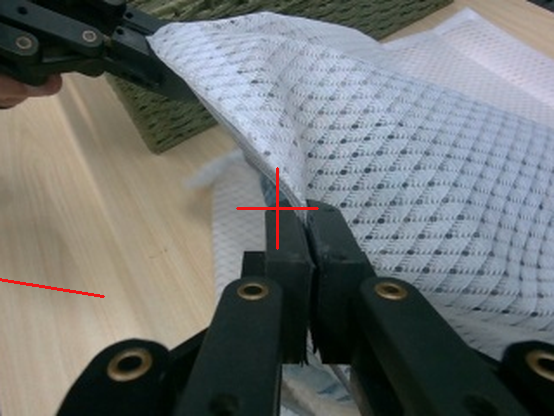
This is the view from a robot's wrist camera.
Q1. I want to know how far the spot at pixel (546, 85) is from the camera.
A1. Approximately 33.1 cm.

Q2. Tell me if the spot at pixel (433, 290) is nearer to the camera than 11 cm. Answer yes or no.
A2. No.

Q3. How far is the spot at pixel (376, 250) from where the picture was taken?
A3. Approximately 15.5 cm.

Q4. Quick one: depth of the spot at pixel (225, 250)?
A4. Approximately 26.6 cm.

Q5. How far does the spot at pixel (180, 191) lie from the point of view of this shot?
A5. Approximately 30.9 cm.

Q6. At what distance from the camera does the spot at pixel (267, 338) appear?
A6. Approximately 6.0 cm.

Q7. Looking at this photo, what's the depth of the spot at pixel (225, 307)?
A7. Approximately 6.7 cm.

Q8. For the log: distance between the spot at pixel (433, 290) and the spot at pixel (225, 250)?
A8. Approximately 15.0 cm.

